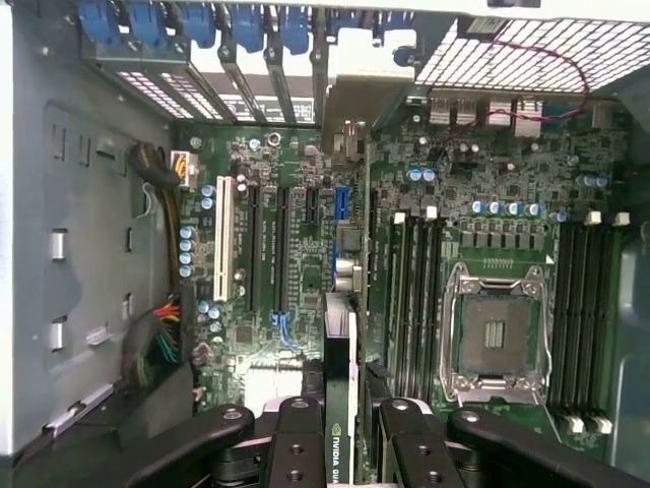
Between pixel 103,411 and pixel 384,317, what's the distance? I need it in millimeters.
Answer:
Around 183 millimeters
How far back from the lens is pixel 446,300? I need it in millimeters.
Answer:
Around 289 millimeters
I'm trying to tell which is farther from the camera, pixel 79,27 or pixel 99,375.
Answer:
Pixel 99,375
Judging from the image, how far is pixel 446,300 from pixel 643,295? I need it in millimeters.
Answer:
Around 134 millimeters
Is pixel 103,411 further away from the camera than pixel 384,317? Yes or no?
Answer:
No
